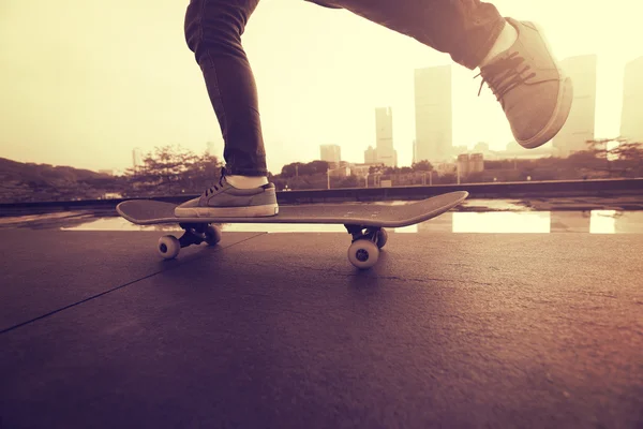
<question>I want to know how far the skateboard truck at pixel (189, 238) is from the camera. Measure in centimetres. Answer in a sentence.</question>
<answer>From the viewpoint of this photo, the skateboard truck at pixel (189, 238) is 92.6 centimetres away.</answer>
<question>How long does the skateboard measure from end to end in centimetres? Answer in a sentence.</question>
<answer>In the real world, the longest dimension of the skateboard is about 71.2 centimetres.</answer>
<question>What's the depth of the sneaker at pixel (529, 87) in this frame in centimetres? Answer in a sentence.</question>
<answer>Looking through the camera, the sneaker at pixel (529, 87) is about 79.4 centimetres away.</answer>
